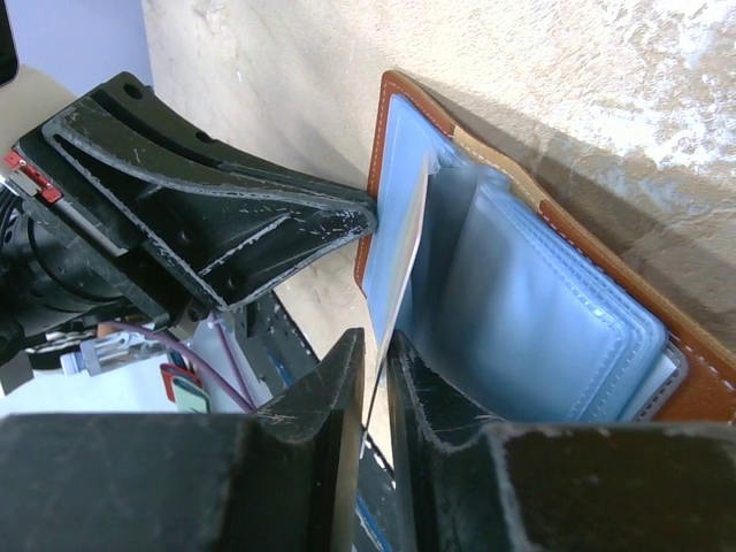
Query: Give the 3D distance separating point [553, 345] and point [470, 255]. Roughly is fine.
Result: 4 cm.
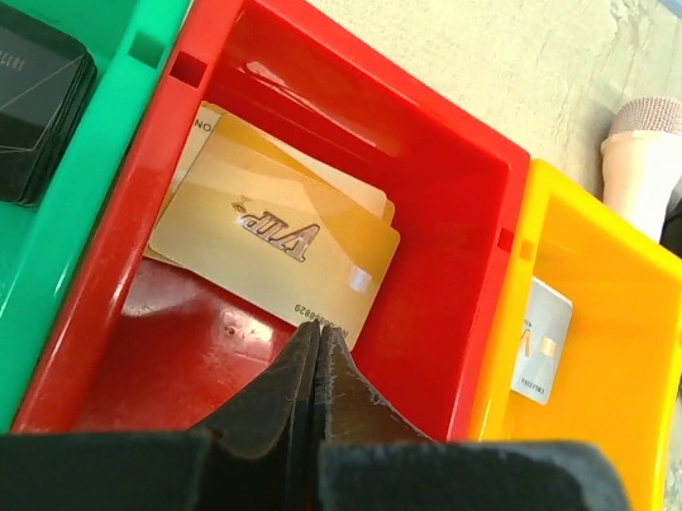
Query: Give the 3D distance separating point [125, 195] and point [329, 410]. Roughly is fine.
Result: 7 cm.
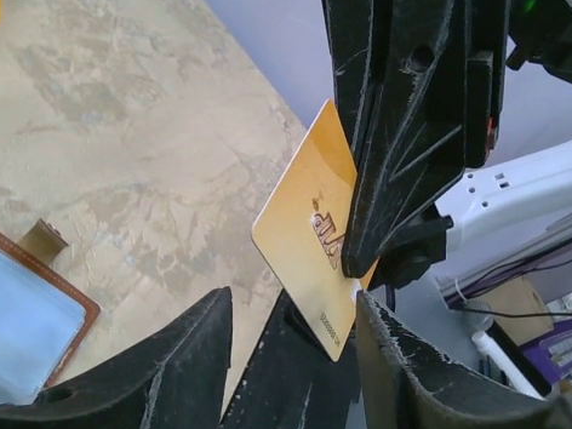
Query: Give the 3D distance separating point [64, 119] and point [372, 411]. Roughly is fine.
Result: 35 cm.
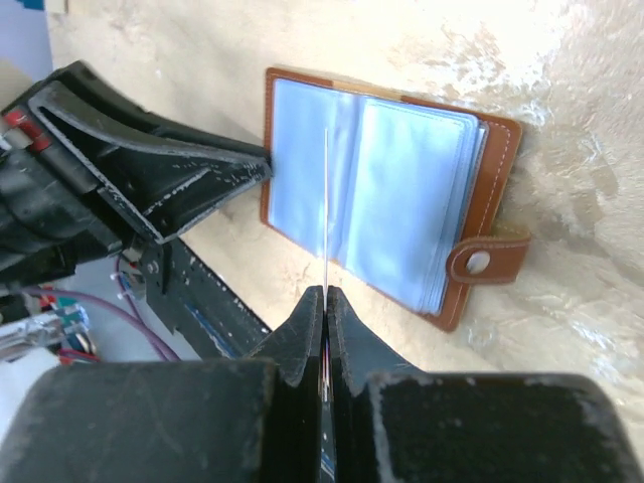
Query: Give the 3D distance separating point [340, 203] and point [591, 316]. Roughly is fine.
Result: 13 cm.
